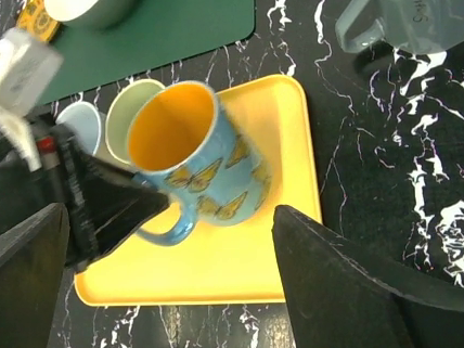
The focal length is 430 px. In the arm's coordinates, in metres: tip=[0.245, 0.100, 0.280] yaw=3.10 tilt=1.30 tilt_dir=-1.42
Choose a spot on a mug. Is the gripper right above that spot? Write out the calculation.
Mug: at (188, 170)
Spot straight below the gripper: (363, 274)
Offset right in the image ≈ -0.077 m
Offset up in the image ≈ 0.068 m
Image right, in the arm's axes = (cos(yaw), sin(yaw)) = (cos(3.10), sin(3.10)) = (-0.999, 0.042)
Image up, in the arm's axes = (-sin(yaw), cos(yaw)) = (-0.042, -0.999)
Move = offset right × image right + offset up × image up = -0.077 × (-0.999, 0.042) + 0.068 × (-0.042, -0.999) = (0.074, -0.071) m
Target = tip + move = (0.245, 0.100) + (0.074, -0.071) = (0.319, 0.029) m
Length of the move = √(0.074² + (-0.071)²) = 0.103 m
Lined up (within 0.02 m)? 0.103 ≥ 0.02, so no
